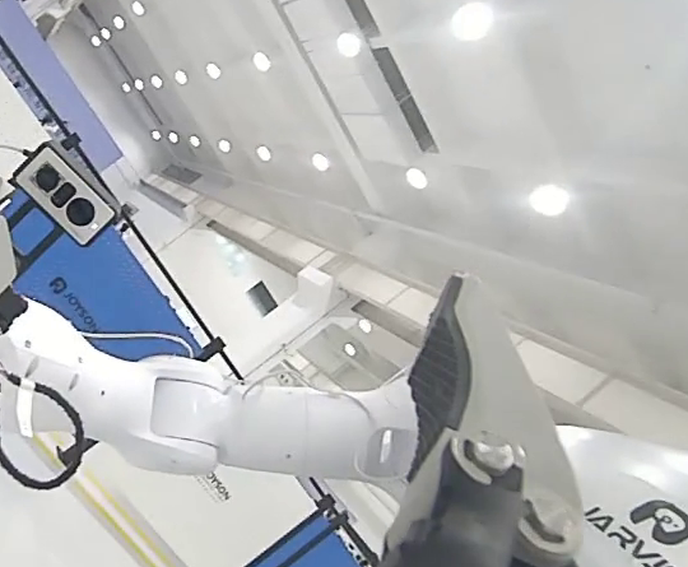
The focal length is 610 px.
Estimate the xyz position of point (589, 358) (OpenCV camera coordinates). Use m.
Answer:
(3.324, 1.036, 9.856)

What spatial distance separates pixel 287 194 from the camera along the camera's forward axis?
9964mm

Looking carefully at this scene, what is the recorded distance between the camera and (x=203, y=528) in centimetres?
460.1

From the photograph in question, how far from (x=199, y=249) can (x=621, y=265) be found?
201.35 inches

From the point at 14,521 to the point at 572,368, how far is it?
8.499 m

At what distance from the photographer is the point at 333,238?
33.264 ft

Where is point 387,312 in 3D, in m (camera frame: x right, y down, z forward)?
(0.565, 0.394, 8.870)

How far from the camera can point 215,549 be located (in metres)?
4.708

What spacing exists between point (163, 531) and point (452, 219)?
634.2 cm

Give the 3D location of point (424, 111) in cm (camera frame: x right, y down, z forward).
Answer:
(100.8, -219.1, 826.6)

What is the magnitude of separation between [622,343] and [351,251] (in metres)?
3.766

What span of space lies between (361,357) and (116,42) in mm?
5803

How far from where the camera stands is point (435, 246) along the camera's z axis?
32.260 feet

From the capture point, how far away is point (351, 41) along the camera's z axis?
8.038 m

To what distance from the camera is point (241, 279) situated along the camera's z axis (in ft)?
27.387

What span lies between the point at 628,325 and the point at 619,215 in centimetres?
174.0

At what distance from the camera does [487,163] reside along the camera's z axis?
8322 mm

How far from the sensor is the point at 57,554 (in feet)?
9.134
